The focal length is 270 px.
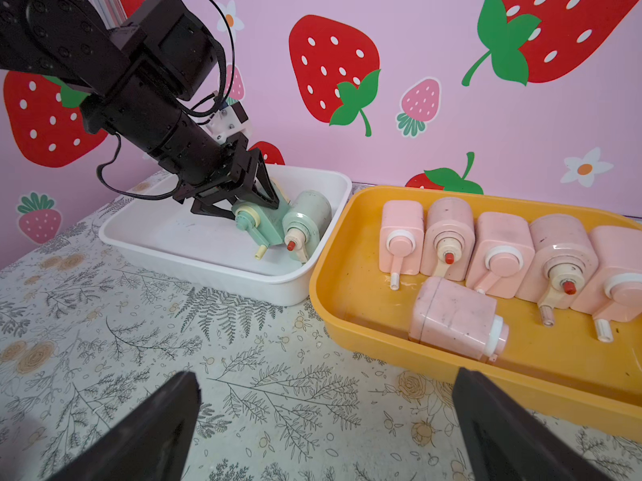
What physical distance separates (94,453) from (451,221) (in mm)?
326

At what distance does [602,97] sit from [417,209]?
325mm

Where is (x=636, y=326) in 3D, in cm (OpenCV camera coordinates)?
(33.9, 8.6, 28.7)

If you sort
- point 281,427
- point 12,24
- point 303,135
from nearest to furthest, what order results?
point 12,24 < point 281,427 < point 303,135

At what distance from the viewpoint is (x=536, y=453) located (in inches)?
2.48

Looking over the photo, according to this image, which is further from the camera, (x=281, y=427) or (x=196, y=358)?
(x=196, y=358)

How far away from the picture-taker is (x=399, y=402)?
0.266m

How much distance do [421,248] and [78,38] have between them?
0.371 metres

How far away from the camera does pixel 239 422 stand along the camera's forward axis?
0.882 feet

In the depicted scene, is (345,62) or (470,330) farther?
(345,62)

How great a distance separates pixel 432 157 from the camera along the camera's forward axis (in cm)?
52.0

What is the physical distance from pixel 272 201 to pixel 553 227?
0.333m

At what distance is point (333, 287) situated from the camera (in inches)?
13.68

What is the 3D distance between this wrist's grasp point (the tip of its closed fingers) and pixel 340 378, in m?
0.213

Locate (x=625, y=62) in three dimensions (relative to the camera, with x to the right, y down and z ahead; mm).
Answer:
(413, -225, 355)

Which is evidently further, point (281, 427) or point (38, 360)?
point (38, 360)

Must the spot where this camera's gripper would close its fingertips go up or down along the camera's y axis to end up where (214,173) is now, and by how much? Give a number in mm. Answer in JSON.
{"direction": "up", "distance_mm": 123}

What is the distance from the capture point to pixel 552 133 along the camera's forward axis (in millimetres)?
429

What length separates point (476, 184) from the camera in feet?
1.700

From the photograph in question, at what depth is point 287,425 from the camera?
10.32 inches

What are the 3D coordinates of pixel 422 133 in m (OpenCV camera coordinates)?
(0.192, -0.188, 0.504)

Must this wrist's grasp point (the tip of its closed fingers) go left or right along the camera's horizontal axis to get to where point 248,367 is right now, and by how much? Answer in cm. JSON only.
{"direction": "left", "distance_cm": 8.4}

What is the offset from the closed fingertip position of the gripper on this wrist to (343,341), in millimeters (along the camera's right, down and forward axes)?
(21, 48, 185)

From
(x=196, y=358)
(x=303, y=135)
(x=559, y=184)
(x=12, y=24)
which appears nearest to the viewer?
(x=12, y=24)

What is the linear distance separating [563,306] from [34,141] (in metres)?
0.884

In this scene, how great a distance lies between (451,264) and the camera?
0.302 meters

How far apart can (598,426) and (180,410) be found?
322 millimetres
